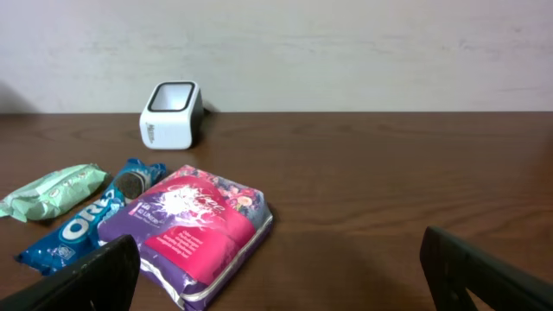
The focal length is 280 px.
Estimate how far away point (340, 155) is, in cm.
45.1
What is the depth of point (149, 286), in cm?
26.5
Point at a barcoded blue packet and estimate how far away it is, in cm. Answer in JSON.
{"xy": [70, 242], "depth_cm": 27.5}
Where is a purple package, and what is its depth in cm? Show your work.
Location: (196, 221)
Edge pixels: (146, 275), (225, 178)
Apparent size = √((225 − 146)² + (275 − 178)²) = 125 px
Physical size ≈ 11.9 cm
Distance from the camera = focal length × physical size / apparent size = 280 × 11.9 / 125 = 26.7 cm
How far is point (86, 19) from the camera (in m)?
0.536
